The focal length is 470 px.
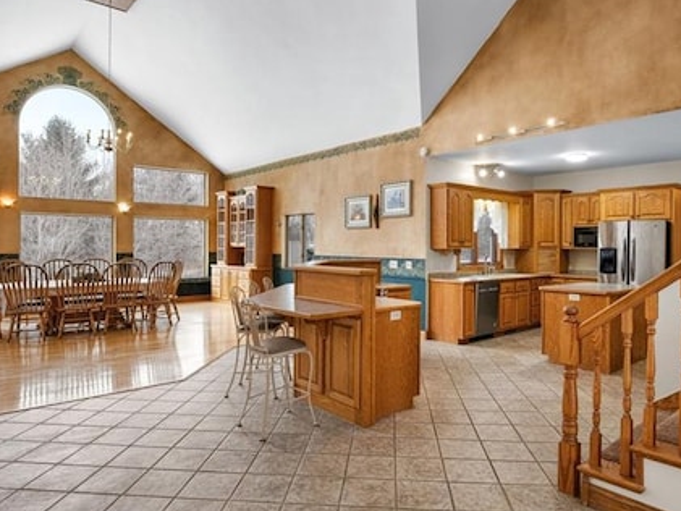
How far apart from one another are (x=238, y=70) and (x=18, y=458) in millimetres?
5854

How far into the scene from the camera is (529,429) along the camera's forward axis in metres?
3.35

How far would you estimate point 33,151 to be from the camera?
336 inches

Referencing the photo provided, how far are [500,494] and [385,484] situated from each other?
2.00ft

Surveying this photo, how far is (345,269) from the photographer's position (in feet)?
11.5

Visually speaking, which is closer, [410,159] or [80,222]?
[410,159]

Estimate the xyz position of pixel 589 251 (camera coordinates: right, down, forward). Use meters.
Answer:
(4.02, -0.07, 7.48)

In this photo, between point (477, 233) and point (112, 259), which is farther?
point (112, 259)

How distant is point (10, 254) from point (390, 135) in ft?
22.5

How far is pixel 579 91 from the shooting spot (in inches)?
185

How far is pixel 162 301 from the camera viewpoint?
713 cm

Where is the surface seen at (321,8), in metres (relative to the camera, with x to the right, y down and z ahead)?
(-0.22, -2.85, 5.38)

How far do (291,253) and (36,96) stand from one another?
5.36 meters

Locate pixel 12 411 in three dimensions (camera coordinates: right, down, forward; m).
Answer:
(-2.52, 1.20, 3.68)

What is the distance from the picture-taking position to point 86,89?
8957mm

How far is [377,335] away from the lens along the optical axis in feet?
11.6

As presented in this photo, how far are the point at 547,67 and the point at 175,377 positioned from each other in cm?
500

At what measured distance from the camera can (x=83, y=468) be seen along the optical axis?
2801 millimetres

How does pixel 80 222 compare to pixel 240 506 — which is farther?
pixel 80 222

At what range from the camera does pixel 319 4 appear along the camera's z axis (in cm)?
532

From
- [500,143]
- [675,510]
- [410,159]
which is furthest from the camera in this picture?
[410,159]

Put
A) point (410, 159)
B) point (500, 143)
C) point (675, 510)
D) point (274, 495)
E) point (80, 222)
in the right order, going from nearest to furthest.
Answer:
point (675, 510) → point (274, 495) → point (500, 143) → point (410, 159) → point (80, 222)

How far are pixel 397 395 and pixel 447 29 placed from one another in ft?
13.1
